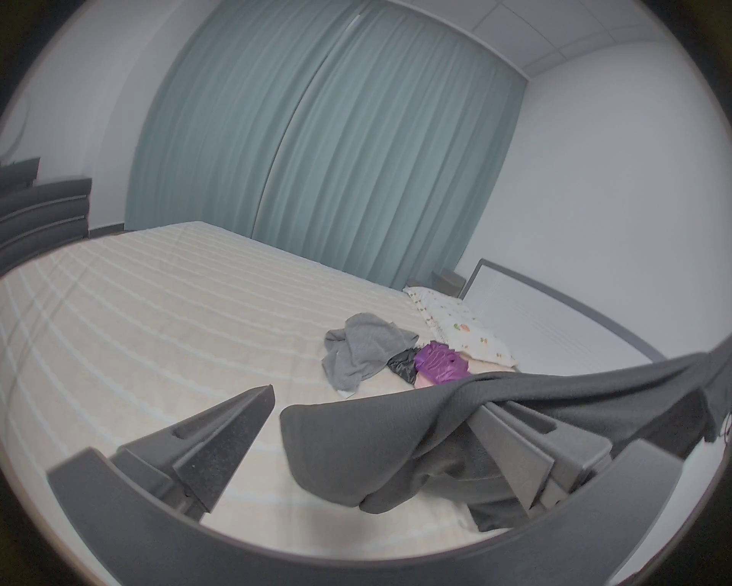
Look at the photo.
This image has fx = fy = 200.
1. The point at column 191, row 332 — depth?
1.1 ft
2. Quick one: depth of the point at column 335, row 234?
4.8 ft
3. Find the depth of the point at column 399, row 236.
5.0 ft
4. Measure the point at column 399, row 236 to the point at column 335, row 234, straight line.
1.6 ft
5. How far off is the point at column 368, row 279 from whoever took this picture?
5.3 ft
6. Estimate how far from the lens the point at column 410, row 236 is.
5.0 ft
